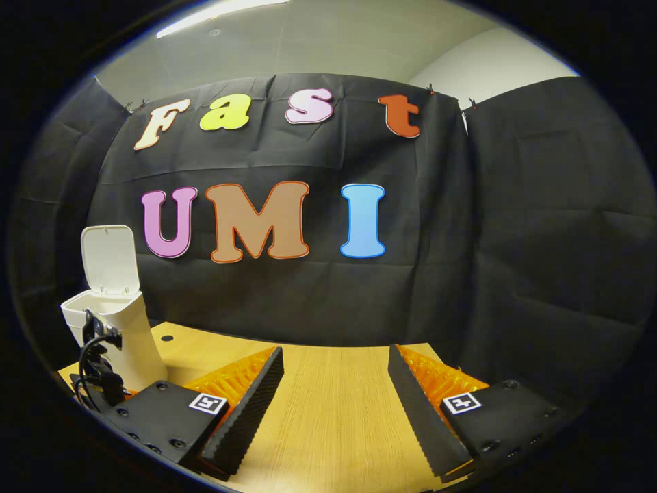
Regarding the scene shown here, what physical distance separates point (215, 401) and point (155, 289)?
0.981 meters

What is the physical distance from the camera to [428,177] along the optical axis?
806mm

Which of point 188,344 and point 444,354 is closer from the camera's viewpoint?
point 188,344

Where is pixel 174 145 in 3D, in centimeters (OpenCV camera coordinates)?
(-65.2, -51.3, 70.0)

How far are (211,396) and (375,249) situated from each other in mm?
783

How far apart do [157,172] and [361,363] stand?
1159 mm

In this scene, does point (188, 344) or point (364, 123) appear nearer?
point (188, 344)

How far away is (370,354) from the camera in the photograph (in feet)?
2.344

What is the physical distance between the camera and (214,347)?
2.254 ft

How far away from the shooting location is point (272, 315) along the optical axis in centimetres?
81.4

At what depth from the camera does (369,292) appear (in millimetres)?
821

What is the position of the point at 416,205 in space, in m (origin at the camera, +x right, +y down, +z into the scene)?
(0.337, -0.188, 0.812)

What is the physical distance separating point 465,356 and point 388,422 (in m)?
0.691

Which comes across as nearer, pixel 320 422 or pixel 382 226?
pixel 320 422

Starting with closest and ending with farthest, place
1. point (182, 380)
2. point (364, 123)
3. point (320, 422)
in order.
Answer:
point (320, 422), point (182, 380), point (364, 123)

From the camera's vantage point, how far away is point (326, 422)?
35.1 centimetres

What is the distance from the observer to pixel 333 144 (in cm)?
77.3

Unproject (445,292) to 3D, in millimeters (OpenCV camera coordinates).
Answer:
(493, 205, 841)

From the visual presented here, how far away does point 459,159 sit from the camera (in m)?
0.828

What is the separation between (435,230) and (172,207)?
41.31 inches

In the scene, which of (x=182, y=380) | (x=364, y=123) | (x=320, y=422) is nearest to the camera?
(x=320, y=422)

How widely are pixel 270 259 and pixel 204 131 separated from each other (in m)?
0.685

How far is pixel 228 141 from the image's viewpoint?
744mm
